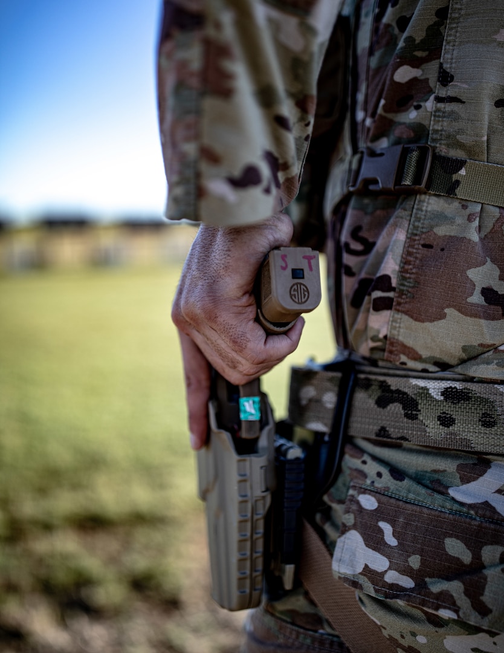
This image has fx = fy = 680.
real length of the black strap buckle at (392,169)? Use centimeters.
About 6.0cm, I think.
Would the black strap buckle at (392,169) go between two walls 1.6cm apart? Reply YES or NO.
NO
